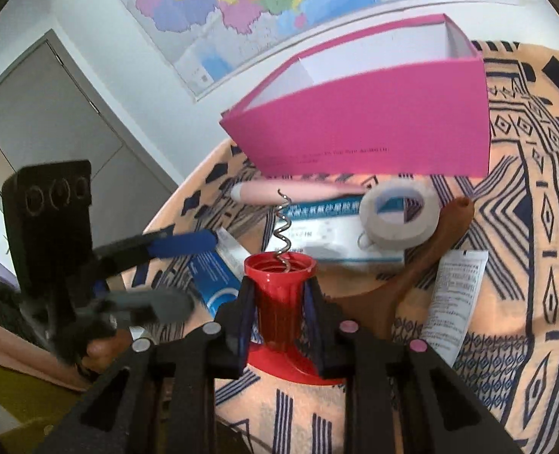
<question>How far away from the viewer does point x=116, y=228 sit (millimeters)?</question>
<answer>1130mm</answer>
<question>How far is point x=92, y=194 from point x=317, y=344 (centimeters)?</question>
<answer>144.5cm</answer>
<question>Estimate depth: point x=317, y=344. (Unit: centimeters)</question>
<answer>7.5cm</answer>
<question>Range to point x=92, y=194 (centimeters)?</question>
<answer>101.4cm</answer>
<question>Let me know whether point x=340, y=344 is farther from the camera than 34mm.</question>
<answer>Yes</answer>
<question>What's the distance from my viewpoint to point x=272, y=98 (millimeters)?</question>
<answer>332mm</answer>
